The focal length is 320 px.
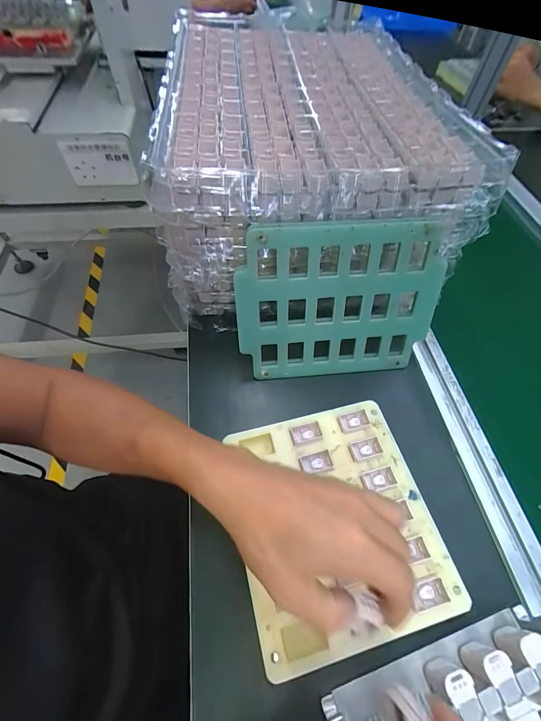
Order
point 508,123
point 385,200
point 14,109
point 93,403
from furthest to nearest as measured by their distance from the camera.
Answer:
point 508,123 > point 14,109 > point 385,200 > point 93,403

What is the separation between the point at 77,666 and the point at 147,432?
0.645ft

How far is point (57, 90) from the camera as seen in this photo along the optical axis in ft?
2.227

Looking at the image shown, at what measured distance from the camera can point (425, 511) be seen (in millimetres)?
312

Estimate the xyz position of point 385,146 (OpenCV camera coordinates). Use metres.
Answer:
(0.123, -0.229, 0.345)

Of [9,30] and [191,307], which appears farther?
[9,30]

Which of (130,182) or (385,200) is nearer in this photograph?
(385,200)

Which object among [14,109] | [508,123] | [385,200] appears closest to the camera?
[385,200]

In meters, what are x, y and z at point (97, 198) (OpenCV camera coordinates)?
(-0.359, -0.336, 0.671)

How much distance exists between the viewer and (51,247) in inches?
57.71

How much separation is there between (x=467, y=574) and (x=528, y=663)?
70mm

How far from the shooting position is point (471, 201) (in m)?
0.323

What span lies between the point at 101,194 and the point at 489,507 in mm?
828

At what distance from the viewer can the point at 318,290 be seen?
1.134 ft

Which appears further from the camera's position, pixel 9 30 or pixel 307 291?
pixel 9 30

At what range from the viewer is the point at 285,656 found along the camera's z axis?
25.3cm

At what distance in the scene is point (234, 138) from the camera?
1.136 ft

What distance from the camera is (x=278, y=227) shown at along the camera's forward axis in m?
0.310

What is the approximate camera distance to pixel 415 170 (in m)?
0.309

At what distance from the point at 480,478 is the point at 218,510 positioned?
0.300 meters

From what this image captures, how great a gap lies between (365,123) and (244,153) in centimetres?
16.8

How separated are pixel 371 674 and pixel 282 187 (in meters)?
0.420

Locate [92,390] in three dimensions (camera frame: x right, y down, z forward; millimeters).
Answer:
(-156, 26, 286)
